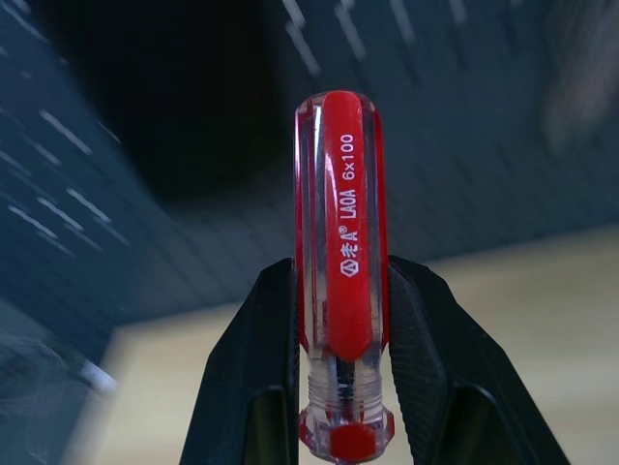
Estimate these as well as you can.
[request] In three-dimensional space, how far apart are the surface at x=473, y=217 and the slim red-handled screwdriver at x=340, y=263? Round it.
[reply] Approximately 20 centimetres.
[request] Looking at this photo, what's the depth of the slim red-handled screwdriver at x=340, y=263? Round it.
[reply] Approximately 8 centimetres.
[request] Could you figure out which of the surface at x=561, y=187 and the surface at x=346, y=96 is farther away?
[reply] The surface at x=561, y=187.
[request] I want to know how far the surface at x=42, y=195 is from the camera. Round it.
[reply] Approximately 26 centimetres.
